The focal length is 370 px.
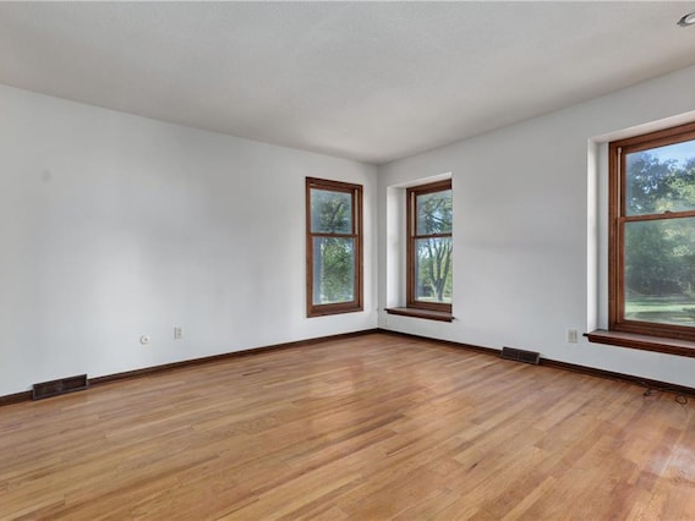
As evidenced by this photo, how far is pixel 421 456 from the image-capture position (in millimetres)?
2162

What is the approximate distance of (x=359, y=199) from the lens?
5797 mm

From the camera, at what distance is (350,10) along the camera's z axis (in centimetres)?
223

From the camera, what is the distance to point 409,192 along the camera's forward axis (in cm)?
591

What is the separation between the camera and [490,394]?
3144 millimetres

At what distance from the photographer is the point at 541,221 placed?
13.2 ft

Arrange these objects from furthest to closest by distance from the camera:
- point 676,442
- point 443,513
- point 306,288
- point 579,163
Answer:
1. point 306,288
2. point 579,163
3. point 676,442
4. point 443,513

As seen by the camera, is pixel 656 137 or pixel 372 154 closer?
pixel 656 137

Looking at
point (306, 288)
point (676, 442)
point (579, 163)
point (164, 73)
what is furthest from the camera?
point (306, 288)

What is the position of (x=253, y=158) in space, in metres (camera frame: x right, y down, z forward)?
(-1.18, -1.29, 4.67)

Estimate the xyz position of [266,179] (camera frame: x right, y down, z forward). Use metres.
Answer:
(-1.05, -1.05, 4.78)

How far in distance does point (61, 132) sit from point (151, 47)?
1.51m

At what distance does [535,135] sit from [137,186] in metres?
4.25

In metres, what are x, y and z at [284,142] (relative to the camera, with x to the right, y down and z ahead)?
(-0.81, -1.51, 4.76)

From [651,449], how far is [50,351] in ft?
15.0

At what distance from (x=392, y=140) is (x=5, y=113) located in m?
3.80

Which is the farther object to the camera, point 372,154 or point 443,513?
point 372,154

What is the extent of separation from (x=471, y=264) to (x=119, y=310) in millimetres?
4007

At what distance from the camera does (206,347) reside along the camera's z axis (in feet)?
13.9

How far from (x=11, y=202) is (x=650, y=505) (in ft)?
15.6

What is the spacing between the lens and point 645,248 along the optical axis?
11.5 ft

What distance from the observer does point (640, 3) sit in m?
2.23

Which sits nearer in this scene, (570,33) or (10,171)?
(570,33)
